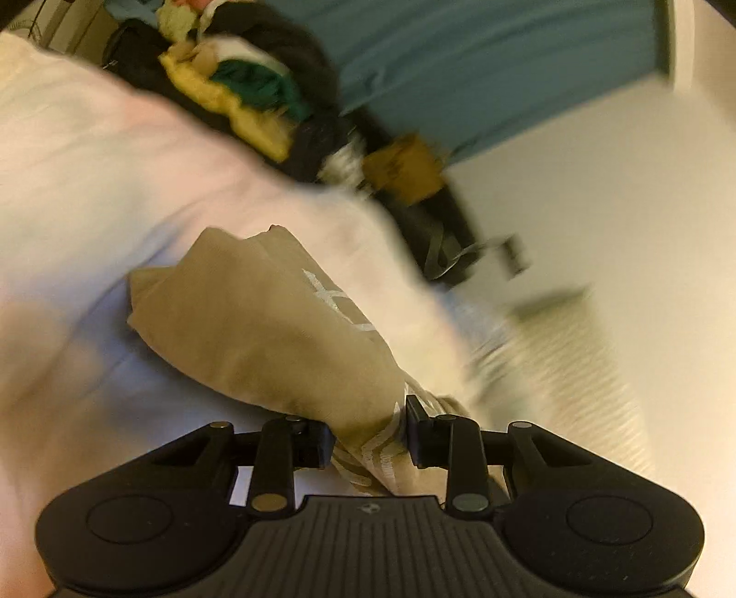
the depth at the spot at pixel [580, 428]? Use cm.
115.8
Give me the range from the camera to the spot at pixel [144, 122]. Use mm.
295
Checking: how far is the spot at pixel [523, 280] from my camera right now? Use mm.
1493
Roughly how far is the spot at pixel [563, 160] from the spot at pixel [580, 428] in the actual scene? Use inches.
52.5
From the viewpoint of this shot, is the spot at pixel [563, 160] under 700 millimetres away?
No
